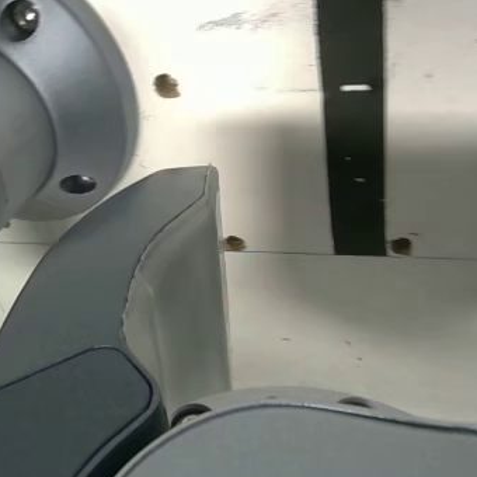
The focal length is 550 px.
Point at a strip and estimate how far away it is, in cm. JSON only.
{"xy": [345, 69], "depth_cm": 16.9}
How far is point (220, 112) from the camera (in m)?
0.188
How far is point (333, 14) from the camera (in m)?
0.160
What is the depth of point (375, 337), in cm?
23.4
